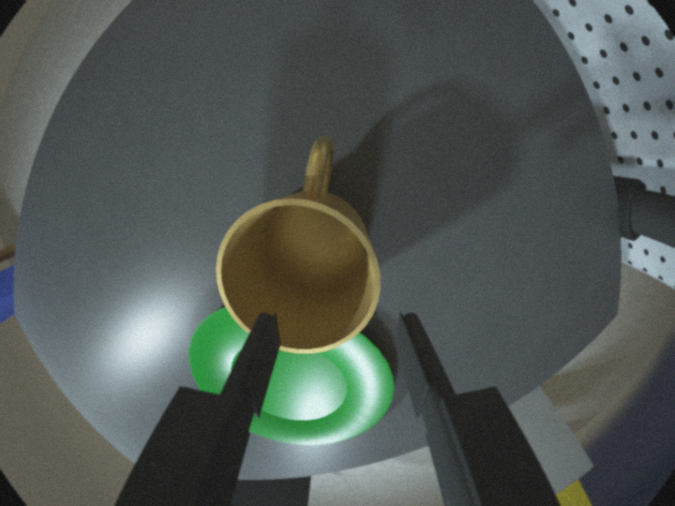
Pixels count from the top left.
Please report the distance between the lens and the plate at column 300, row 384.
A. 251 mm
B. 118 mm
A
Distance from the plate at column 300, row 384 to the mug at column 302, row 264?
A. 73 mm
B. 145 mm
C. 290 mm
B
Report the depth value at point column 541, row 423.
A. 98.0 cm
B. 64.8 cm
A
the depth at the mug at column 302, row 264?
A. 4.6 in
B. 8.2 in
B
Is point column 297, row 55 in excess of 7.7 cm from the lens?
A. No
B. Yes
B
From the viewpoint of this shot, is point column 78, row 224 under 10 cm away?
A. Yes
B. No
B
